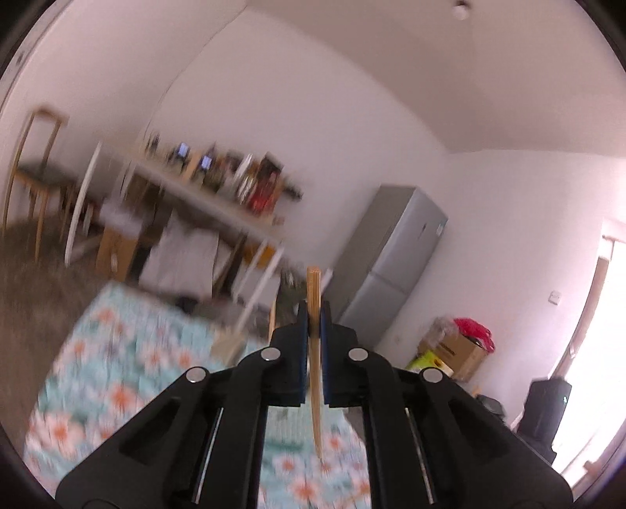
Estimate the real-world distance between the spot at 368,116 and the spot at 452,365.
[A] 562 cm
[B] 258 cm
[C] 118 cm
[D] 54 cm
[B] 258 cm
Tell me how far it is between the spot at 447,119 and the spot at 282,122.
[A] 1905 cm
[B] 195 cm
[C] 417 cm
[D] 891 cm
[B] 195 cm
which is deeper the spot at 447,119 or the spot at 211,99
[A] the spot at 211,99
[B] the spot at 447,119
[B] the spot at 447,119
Can you tell if the spot at 452,365 is closer to the camera than the spot at 328,226?
[A] No
[B] Yes
[B] Yes
The spot at 210,119 closer than the spot at 368,116?
[A] Yes
[B] No
[A] Yes
Does the spot at 282,122 fall at a range of less than 100 cm from the camera?
[A] Yes
[B] No
[B] No
